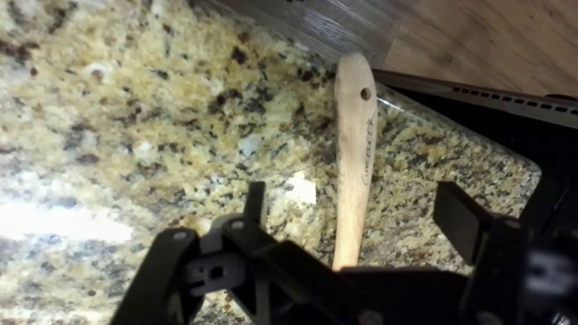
Estimate the distance between the camera and the surface at 15,229. (Unit: millimetres) Answer in a sentence.

From the look of it, the surface at 15,229 is 146 millimeters from the camera.

Please verify whether the lens is less than 100 millimeters from the spoon handle seen at 353,149. Write 1 for yes and 0 for no.

0

If I'm looking through this camera, how far away is the surface at 529,109? (Unit: millimetres) Answer in a sentence.

Seen from the camera, the surface at 529,109 lies at a depth of 310 millimeters.

Please identify which of the surface at 491,179 and the surface at 64,240 is nearest the camera. Answer in a sentence.

Of the surface at 491,179 and the surface at 64,240, the camera is closer to the surface at 64,240.

the surface at 72,204 further than 300 millimeters from cam
Write 1 for yes and 0 for no.

0

How far away from the viewer does the surface at 500,50 sit? (Unit: millimetres) Answer in a sentence.

Seen from the camera, the surface at 500,50 lies at a depth of 1306 millimeters.

